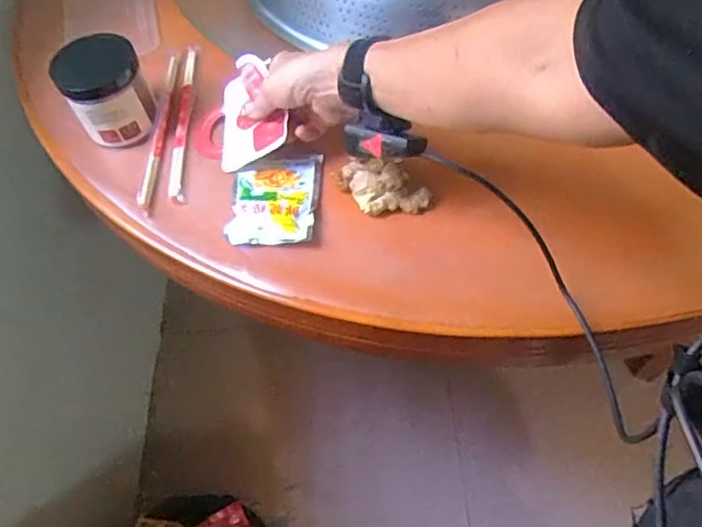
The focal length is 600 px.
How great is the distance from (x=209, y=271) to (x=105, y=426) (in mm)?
545

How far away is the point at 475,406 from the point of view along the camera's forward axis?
129.4cm

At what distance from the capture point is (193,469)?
3.854 feet

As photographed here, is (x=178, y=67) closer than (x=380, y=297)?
No

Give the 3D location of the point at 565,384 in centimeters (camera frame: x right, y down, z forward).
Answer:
(45.1, 25.4, 126.7)

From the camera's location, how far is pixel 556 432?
123.7 cm

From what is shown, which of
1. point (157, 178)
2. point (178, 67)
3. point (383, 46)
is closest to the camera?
point (383, 46)

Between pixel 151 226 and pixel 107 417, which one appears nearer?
pixel 151 226

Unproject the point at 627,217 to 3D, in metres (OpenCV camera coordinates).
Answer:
(0.250, -0.042, 0.543)

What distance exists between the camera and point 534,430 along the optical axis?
1.250m

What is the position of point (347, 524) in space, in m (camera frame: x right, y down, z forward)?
(-0.008, 0.510, 1.185)

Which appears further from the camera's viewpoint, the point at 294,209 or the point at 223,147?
the point at 223,147

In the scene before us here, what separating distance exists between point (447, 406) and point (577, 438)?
0.875 feet

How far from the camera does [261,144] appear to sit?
61.7 centimetres

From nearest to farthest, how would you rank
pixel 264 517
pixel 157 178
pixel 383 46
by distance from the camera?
pixel 383 46 → pixel 157 178 → pixel 264 517

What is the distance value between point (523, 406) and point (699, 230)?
82.7cm

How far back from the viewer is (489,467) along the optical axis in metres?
1.235

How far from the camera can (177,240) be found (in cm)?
59.7

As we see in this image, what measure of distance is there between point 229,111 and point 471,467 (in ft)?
2.976

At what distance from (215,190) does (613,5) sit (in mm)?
433

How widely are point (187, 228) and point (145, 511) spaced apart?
659 millimetres

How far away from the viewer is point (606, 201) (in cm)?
55.5

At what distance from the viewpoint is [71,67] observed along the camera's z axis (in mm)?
601
